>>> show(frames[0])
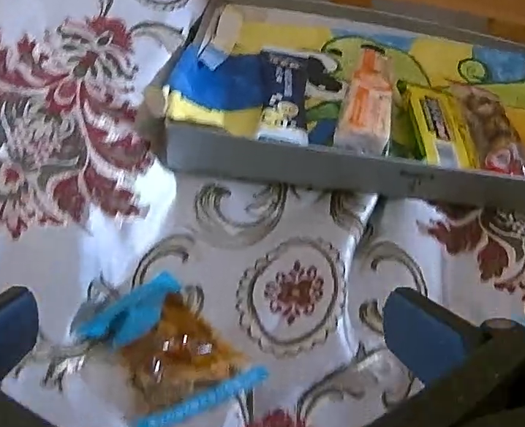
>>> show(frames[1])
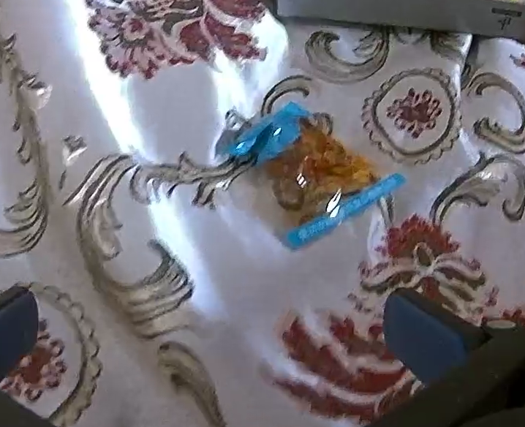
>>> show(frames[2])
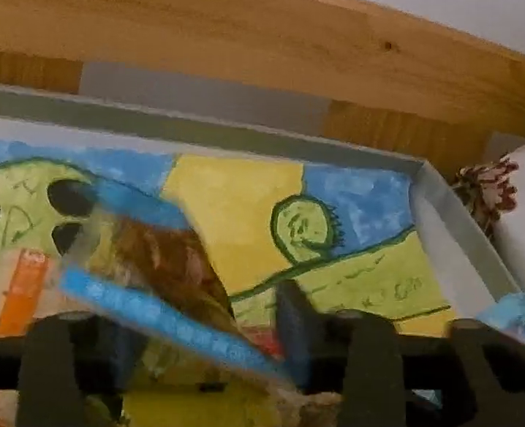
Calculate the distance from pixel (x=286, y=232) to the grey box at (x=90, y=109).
0.107 metres
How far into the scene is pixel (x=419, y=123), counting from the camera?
0.308 metres
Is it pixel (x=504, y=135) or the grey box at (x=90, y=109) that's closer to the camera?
the grey box at (x=90, y=109)
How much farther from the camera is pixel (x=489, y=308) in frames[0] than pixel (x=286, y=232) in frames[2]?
0.061 metres
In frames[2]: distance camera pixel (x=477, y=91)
0.311 metres
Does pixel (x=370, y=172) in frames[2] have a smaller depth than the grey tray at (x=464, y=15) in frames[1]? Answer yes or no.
yes
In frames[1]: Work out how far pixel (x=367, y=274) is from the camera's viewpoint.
0.271 metres
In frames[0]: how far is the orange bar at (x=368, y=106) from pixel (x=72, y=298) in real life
0.244 metres
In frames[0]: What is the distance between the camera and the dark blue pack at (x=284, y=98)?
0.410 metres
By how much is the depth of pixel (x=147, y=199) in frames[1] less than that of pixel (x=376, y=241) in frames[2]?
0.037 metres
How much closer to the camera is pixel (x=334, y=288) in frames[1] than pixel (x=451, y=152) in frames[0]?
0.103 metres
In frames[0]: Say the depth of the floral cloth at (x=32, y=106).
0.328 metres
